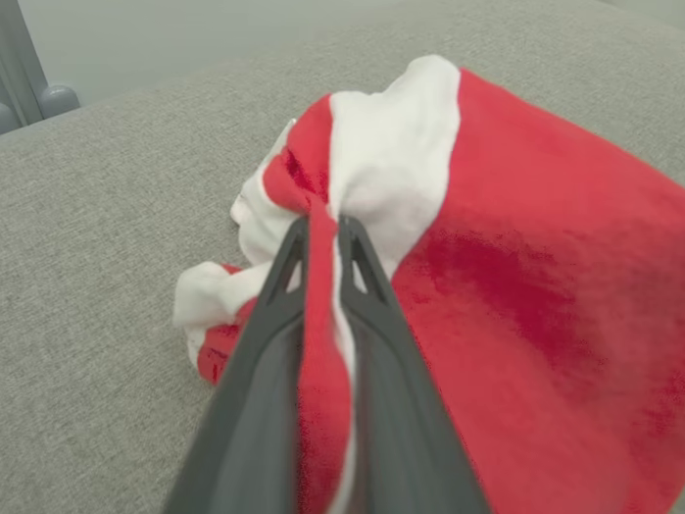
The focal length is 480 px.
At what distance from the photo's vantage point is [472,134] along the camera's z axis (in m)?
0.124

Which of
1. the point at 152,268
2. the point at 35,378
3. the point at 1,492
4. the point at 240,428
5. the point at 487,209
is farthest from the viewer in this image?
the point at 152,268

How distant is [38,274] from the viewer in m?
0.194

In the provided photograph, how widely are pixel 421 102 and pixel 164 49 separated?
1.905ft

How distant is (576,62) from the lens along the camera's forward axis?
0.382 meters

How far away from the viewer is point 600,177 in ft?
0.424

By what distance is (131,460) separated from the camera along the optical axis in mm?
152

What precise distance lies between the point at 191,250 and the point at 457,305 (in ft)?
0.430

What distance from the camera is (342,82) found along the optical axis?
0.323m

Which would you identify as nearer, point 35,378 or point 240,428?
point 240,428

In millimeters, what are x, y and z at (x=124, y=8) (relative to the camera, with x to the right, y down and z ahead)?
(-258, -295, 521)

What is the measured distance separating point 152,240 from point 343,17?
2.269 feet

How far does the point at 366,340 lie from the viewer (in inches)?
2.98

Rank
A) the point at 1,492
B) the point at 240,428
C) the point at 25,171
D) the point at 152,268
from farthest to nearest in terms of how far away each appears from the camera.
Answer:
the point at 25,171
the point at 152,268
the point at 1,492
the point at 240,428

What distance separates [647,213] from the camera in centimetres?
12.6

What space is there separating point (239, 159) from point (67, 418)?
14.8 centimetres

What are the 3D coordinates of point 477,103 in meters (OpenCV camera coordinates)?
(0.038, -0.043, 0.132)

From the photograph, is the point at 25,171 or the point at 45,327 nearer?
the point at 45,327

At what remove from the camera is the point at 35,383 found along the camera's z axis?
16.4 centimetres

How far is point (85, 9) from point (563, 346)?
58.7cm

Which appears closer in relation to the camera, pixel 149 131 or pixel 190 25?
pixel 149 131

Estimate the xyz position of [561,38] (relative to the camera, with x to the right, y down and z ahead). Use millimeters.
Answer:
(194, -193, 412)

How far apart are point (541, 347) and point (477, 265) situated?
29 mm
